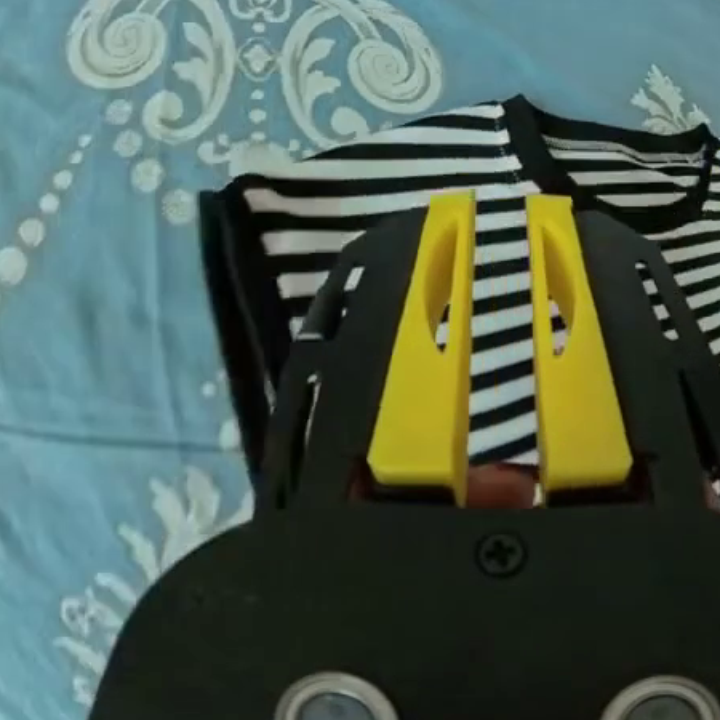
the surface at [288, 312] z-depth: 0.297 m
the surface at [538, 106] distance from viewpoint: 0.383 m
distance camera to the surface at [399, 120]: 0.347 m
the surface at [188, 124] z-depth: 0.311 m
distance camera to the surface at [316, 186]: 0.317 m
